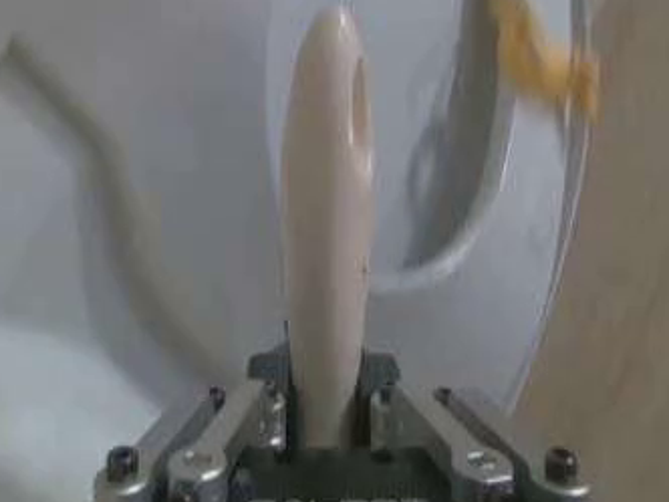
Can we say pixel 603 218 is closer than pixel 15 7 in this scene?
No

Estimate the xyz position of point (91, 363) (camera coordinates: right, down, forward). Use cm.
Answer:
(-12.8, 4.4, 34.0)

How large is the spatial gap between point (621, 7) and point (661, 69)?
127 millimetres

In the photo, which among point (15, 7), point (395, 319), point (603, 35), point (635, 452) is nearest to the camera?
point (15, 7)

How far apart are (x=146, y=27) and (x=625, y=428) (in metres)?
0.593

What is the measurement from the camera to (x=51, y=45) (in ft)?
0.908

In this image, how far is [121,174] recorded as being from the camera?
1.022 ft

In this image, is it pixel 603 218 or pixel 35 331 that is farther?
pixel 603 218

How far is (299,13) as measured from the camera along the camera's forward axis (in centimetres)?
38.3

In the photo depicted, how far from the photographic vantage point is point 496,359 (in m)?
0.426

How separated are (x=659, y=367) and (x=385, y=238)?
39.0 cm

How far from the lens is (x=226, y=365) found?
375 mm

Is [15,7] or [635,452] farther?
[635,452]

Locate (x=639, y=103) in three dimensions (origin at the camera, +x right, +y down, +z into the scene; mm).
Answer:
(397, -146, 865)

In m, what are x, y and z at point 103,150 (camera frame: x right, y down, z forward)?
(-0.112, -0.036, 0.306)

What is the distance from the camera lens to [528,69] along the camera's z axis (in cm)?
45.7

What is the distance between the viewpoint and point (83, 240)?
0.322 m

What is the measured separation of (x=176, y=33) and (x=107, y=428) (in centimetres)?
15.8

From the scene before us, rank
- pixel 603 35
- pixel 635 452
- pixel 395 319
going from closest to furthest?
pixel 395 319
pixel 635 452
pixel 603 35

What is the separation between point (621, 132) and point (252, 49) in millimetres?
692

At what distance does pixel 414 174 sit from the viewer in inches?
18.33

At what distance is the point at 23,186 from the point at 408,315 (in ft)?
0.695

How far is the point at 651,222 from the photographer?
77.9 cm
